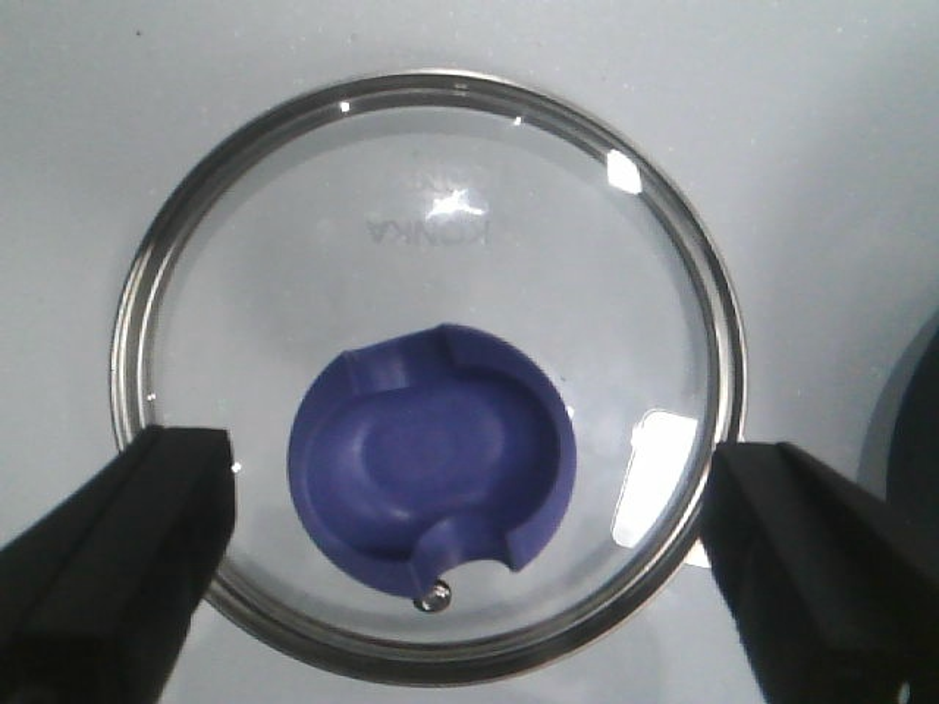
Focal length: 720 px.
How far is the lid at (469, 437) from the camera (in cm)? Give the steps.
Actual span ≈ 17.6 cm
Edge pixels: (278, 108), (587, 641)
Apparent span = √((587 − 278)² + (641 − 108)²) = 616 px
Depth = focal length × actual span ÷ apparent span = 720 × 17.6 ÷ 616 = 20.6 cm
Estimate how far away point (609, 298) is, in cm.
20.6
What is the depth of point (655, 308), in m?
0.21
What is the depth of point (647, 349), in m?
0.21
